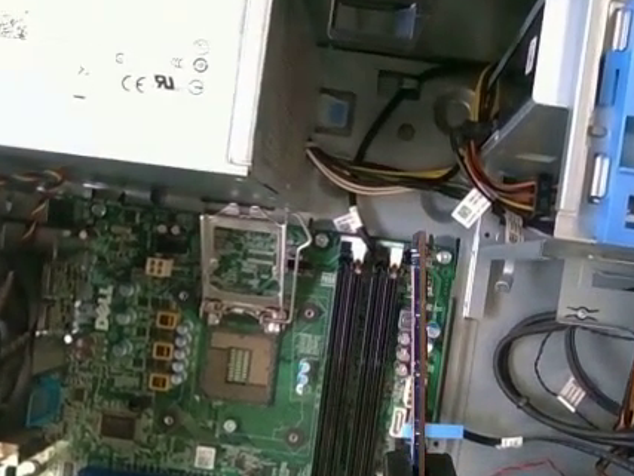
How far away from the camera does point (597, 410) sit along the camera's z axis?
13.05 inches

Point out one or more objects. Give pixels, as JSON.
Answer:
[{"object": "ram", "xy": [420, 350]}]

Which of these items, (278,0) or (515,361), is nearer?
(278,0)

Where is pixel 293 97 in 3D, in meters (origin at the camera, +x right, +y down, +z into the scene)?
(-0.010, -0.063, 0.275)

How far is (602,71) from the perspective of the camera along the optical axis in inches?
7.54

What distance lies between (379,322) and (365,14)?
0.180 metres

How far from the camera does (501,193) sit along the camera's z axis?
312mm

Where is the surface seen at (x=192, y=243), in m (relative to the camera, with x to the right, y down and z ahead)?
(-0.072, 0.004, 0.354)

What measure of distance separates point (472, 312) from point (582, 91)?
17.6 cm

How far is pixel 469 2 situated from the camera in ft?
0.780

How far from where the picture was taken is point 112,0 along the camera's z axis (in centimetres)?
21.3

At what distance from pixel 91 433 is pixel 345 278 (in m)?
0.180

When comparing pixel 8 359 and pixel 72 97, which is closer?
pixel 72 97

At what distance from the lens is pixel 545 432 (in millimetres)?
339

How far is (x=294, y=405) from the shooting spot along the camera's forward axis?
345mm

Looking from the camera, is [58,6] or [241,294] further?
[241,294]

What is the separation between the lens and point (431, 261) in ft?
1.113

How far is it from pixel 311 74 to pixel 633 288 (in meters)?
0.202
